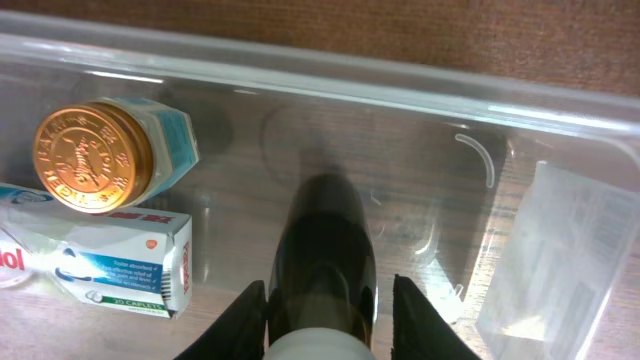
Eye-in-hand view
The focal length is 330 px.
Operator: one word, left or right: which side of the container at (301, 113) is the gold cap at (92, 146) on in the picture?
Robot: left
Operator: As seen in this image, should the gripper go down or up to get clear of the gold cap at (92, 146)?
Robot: down
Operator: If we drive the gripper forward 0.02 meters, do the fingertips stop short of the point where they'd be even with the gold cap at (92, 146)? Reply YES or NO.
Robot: YES
